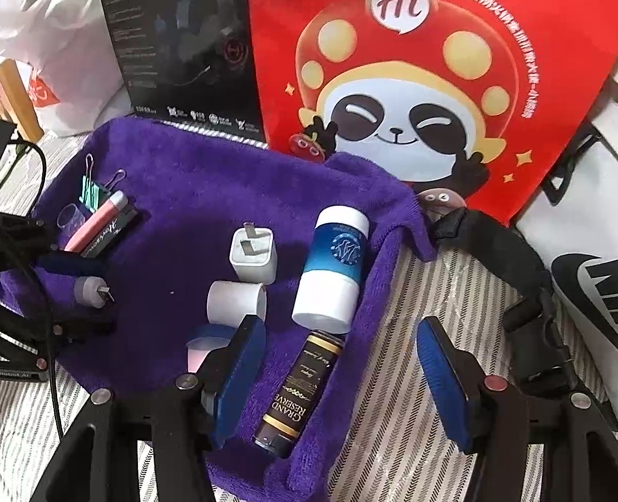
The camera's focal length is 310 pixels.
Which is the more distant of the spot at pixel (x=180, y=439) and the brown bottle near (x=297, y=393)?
The brown bottle near (x=297, y=393) sits farther back.
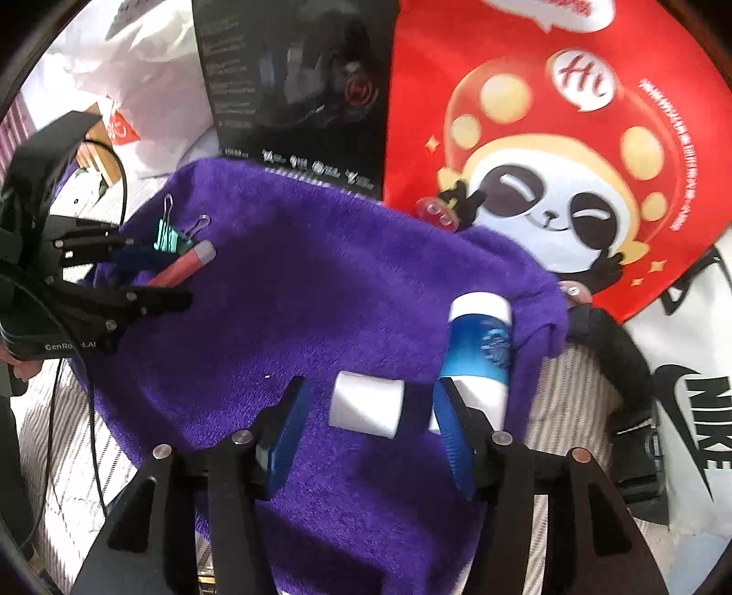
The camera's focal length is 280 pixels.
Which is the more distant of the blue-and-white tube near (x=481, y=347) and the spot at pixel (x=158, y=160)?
The spot at pixel (x=158, y=160) sits farther back.
